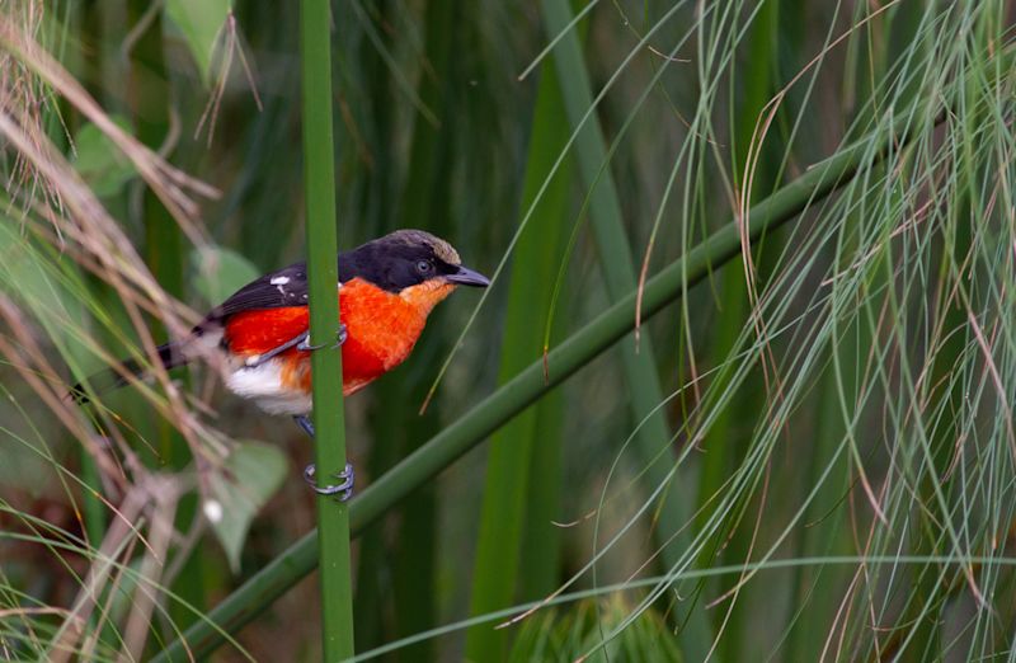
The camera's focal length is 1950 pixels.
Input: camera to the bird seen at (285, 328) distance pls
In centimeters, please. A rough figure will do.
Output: around 80 centimeters
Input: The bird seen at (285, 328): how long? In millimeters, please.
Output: around 170 millimeters
